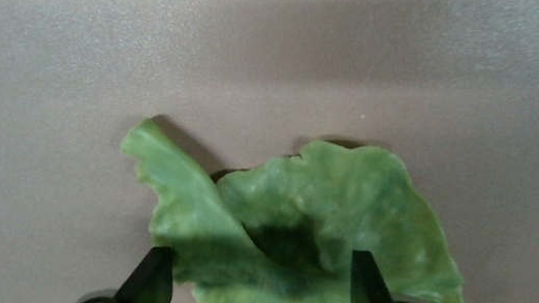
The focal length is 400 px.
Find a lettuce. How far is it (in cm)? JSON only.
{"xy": [263, 239], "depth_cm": 15.6}
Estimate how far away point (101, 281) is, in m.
0.167
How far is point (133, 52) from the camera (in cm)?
14.5
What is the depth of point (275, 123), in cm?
15.1
